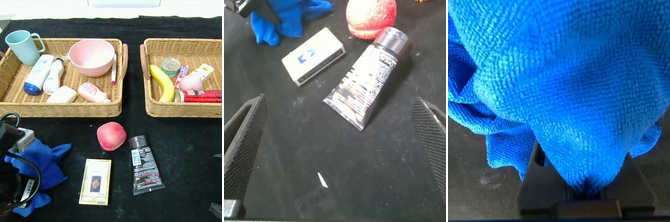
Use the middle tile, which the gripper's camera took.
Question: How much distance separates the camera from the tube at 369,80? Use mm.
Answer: 253 millimetres

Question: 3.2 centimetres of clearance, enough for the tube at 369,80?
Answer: No

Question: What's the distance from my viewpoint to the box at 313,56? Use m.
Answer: 0.328 metres

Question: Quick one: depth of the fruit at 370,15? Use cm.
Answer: 27.1 centimetres

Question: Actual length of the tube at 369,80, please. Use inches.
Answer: 5.1 inches

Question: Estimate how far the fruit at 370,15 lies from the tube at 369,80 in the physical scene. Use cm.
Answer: 9.3 centimetres

